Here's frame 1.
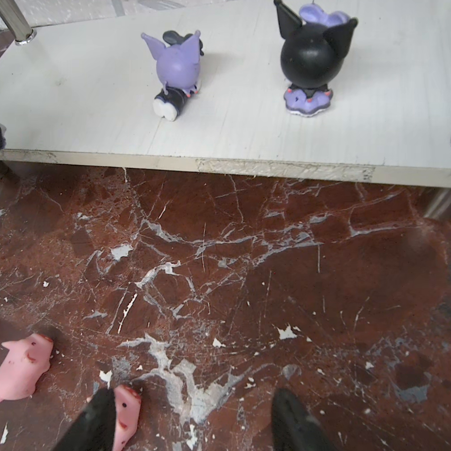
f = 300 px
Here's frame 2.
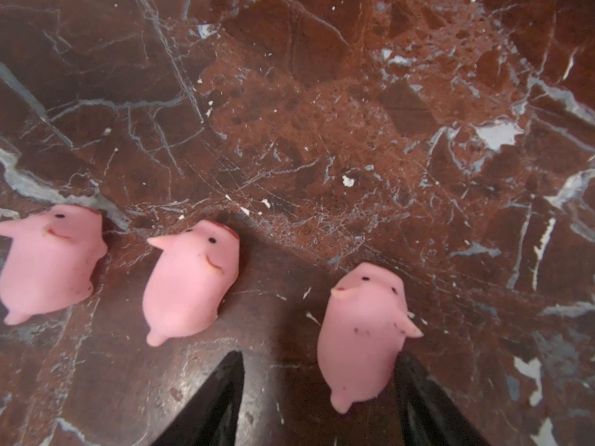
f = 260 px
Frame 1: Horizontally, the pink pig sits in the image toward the left.
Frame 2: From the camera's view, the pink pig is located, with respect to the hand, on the left.
